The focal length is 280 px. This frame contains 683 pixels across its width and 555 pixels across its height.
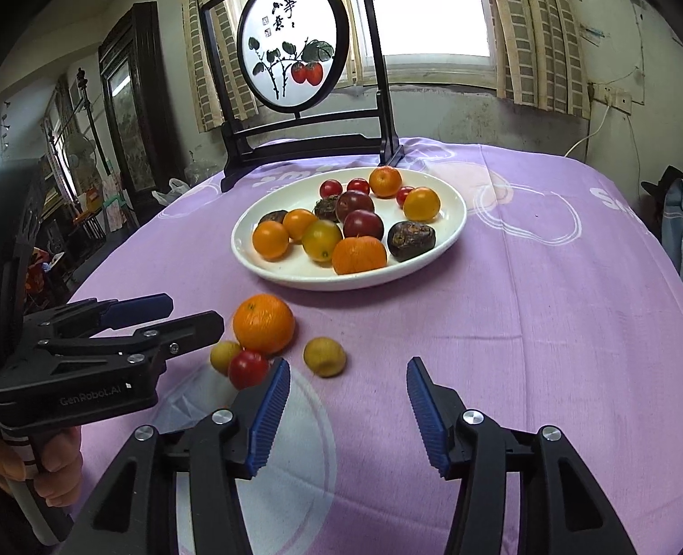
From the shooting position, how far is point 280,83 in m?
0.435

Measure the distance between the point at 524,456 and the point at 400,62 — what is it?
117.9 cm

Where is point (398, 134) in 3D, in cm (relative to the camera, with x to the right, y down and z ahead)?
(22.3, -57.6, 99.6)

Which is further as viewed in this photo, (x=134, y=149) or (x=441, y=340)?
(x=134, y=149)

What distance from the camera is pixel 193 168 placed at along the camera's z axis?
1408 millimetres

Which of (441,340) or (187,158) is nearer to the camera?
(441,340)

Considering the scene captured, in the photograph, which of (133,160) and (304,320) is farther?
(133,160)

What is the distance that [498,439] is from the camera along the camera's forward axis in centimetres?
6.1

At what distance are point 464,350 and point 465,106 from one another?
1.010 metres

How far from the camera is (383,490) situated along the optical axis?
11.6 cm

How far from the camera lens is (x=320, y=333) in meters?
0.210

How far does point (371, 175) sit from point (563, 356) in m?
0.306

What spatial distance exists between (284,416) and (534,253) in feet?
0.867

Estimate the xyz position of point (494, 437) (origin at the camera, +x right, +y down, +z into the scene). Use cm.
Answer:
(4.4, 4.6, 6.2)

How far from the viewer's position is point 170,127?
1.236 meters

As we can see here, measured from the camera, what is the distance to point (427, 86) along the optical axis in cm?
82.3

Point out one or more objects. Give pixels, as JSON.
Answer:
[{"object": "round black-framed table screen", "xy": [293, 52]}]

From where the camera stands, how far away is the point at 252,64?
0.440m
